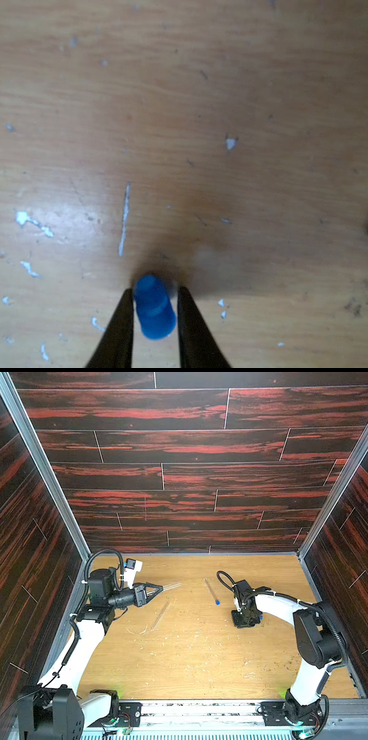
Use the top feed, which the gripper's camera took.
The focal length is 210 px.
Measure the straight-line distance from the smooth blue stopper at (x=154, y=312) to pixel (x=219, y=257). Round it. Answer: 3 centimetres
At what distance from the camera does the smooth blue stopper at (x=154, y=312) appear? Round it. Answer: 8 centimetres
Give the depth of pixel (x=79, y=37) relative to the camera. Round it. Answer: 6 centimetres
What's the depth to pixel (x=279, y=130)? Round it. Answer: 8 centimetres
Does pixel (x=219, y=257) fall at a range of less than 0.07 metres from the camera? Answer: nope
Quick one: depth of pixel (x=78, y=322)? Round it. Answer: 10 centimetres
